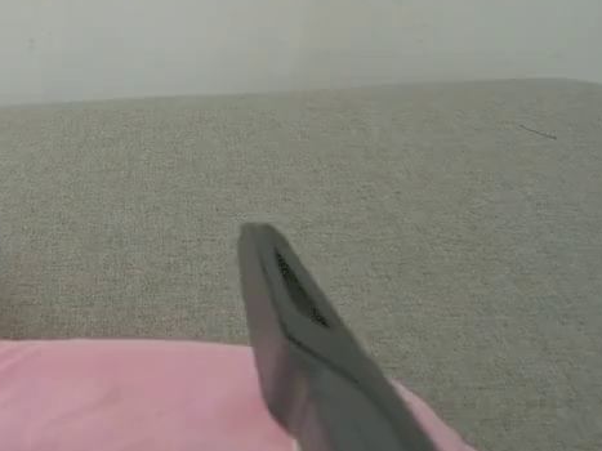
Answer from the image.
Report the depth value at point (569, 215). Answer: about 35.5 cm
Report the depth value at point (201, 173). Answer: about 34.8 cm
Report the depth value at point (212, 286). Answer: about 28.0 cm
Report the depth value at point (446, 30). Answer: about 56.9 cm
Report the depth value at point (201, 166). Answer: about 35.5 cm
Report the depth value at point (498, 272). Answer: about 31.3 cm
